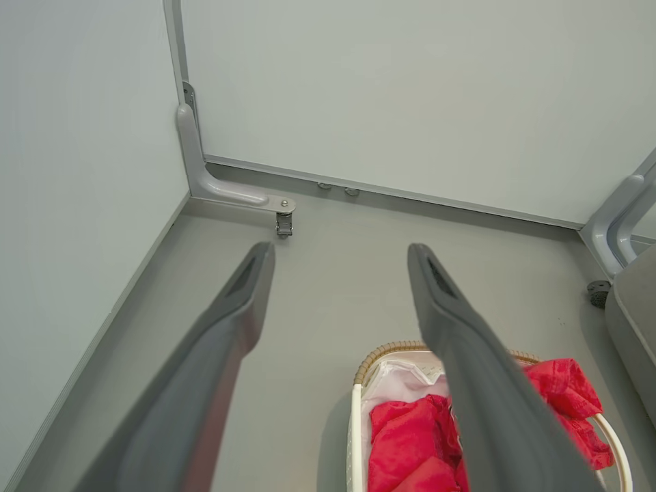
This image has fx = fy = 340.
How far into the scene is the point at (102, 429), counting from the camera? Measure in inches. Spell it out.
seventeen inches

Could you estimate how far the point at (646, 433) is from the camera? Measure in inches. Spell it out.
twenty-one inches

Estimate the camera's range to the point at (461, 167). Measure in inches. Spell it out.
twenty-eight inches

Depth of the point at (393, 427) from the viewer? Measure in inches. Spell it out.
sixteen inches

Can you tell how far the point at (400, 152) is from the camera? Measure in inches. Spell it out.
twenty-seven inches

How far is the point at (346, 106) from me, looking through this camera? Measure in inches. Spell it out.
twenty-five inches

